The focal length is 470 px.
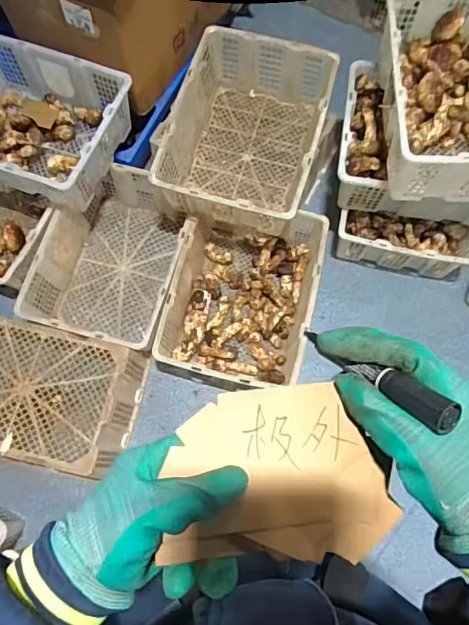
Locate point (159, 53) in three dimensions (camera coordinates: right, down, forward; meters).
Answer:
(-0.194, -0.672, 1.211)

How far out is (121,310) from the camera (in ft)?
4.178

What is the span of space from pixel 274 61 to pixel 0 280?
87.7 cm

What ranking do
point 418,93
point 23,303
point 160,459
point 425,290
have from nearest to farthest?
1. point 160,459
2. point 418,93
3. point 23,303
4. point 425,290

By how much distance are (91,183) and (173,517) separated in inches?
41.30

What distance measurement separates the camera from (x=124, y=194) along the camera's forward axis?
1327 millimetres

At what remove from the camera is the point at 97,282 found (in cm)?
128.8

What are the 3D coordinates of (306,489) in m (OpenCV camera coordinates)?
(0.045, 0.111, 0.293)

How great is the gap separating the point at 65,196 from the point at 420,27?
920mm

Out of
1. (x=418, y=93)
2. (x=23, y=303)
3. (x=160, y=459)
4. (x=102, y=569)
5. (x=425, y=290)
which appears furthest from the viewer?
(x=425, y=290)

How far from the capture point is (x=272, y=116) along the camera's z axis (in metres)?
1.249

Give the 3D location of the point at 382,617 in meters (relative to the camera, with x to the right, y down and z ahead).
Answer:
(0.114, 0.234, 0.359)

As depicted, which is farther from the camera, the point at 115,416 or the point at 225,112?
the point at 225,112

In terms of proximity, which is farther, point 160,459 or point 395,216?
point 395,216

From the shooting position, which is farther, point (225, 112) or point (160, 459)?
point (225, 112)

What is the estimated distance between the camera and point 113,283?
1.287m

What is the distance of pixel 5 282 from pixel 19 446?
40.5cm

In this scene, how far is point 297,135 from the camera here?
1.229 metres

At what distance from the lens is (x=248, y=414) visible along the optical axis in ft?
1.016

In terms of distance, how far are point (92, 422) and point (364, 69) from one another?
103.6cm

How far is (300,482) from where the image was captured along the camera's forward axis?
29.4 centimetres

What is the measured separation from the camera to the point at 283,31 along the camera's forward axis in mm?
1553

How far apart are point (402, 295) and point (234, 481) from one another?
113.5 cm
